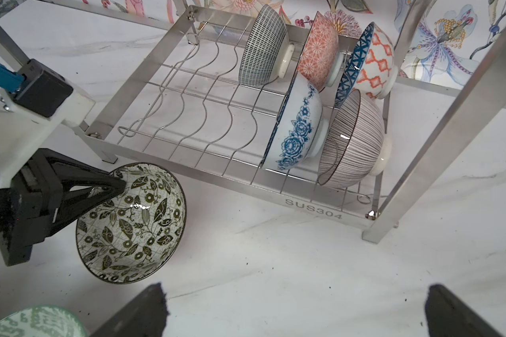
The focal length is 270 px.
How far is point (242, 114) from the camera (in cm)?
43.8
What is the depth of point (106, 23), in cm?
56.1
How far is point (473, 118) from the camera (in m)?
0.15
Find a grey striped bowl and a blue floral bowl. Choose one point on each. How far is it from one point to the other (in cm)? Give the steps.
Grey striped bowl: at (352, 149), depth ≈ 26.1 cm
Blue floral bowl: at (299, 134), depth ≈ 27.8 cm
Gap in the image plane ≈ 5.3 cm
Depth gap = 27.8 − 26.1 = 1.7 cm
Straight-line distance = √(gap in the image plane² + depth gap²) = √(5.3² + 1.7²) = 5.6 cm
